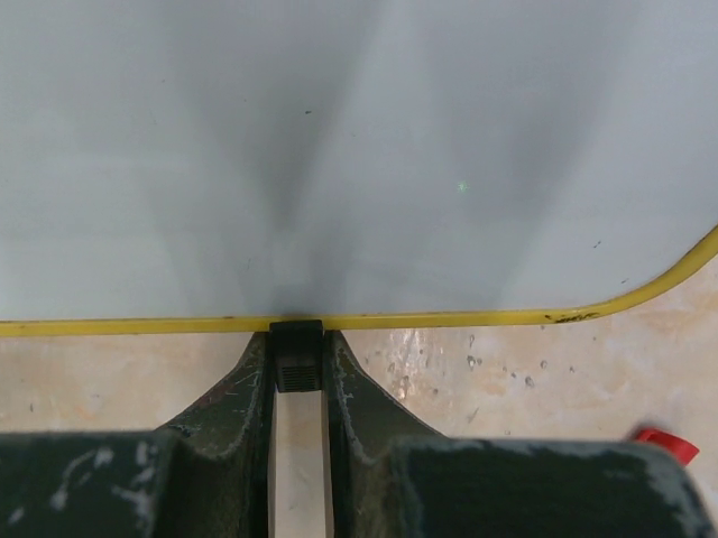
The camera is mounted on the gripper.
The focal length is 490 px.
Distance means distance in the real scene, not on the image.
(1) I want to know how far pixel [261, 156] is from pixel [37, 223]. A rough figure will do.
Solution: 2 inches
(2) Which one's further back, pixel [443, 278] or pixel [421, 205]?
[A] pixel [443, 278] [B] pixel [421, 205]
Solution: [A] pixel [443, 278]
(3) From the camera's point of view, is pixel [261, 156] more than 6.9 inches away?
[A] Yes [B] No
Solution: [B] No
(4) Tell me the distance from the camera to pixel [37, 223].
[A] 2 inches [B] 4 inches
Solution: [B] 4 inches
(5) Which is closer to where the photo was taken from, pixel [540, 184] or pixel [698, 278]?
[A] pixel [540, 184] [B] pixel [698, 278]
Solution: [A] pixel [540, 184]
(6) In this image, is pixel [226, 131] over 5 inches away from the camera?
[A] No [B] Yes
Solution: [A] No
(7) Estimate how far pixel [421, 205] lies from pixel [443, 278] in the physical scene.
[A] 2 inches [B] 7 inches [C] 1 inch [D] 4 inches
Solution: [C] 1 inch
